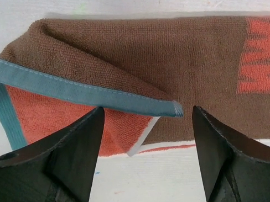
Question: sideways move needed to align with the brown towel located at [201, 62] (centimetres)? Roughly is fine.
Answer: right: 4

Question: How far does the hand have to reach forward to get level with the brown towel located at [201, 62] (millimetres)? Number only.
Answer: 42

